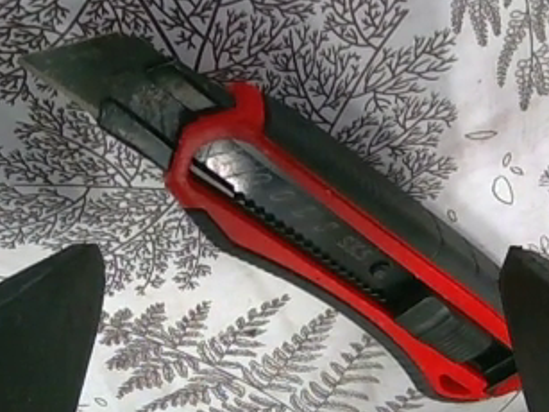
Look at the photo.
In the real scene, point column 49, row 77 and point column 254, row 298 are separated by 8.7 cm, point to point.
Point column 354, row 167 sits 14.5 cm from the camera.
The scene depth at point column 265, row 266 is 15.6 cm.
The camera is separated from point column 308, row 45 by 13.7 cm.
Seen from the camera, point column 254, row 298 lies at a depth of 18.8 cm.
